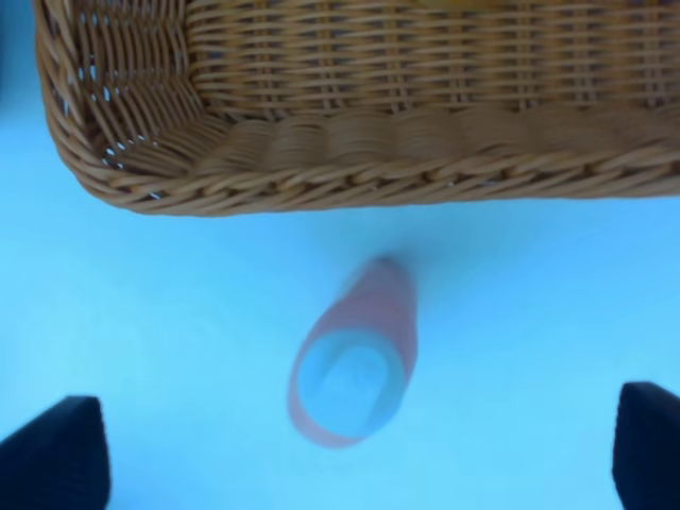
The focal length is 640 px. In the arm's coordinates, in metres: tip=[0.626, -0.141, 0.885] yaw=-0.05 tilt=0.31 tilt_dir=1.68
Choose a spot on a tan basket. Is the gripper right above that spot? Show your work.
Tan basket: pixel (189, 106)
Where the gripper would land: (369, 298)
Error right in the image ≈ -0.073 m
Error up in the image ≈ 0.082 m
Image right, in the arm's axes = (cos(yaw), sin(yaw)) = (cos(-0.05), sin(-0.05)) = (0.999, -0.050)
Image up, in the arm's axes = (-sin(yaw), cos(yaw)) = (0.050, 0.999)
Move = error right · image right + error up · image up = -0.073 · (0.999, -0.050) + 0.082 · (0.050, 0.999) = (-0.069, 0.086) m
New position = tip + move = (0.626, -0.141) + (-0.069, 0.086) = (0.557, -0.055) m
Distance to move = √((-0.069)² + 0.086²) = 0.110 m
Lined up (within 0.02 m)? 0.110 ≥ 0.02, so no
